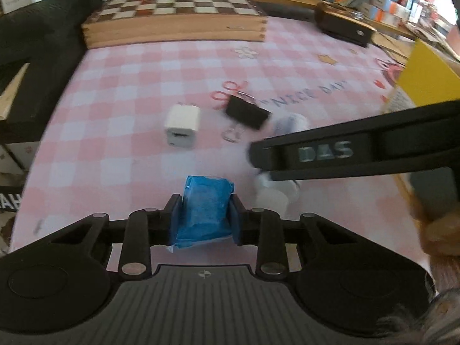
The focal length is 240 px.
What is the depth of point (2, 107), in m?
0.218
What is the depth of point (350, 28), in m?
0.375
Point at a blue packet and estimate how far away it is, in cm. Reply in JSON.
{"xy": [207, 205], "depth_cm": 13.3}
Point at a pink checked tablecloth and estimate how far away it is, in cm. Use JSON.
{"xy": [136, 98], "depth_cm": 24.7}
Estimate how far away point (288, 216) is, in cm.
16.4
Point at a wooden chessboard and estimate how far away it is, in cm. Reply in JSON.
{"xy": [177, 18], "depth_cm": 30.8}
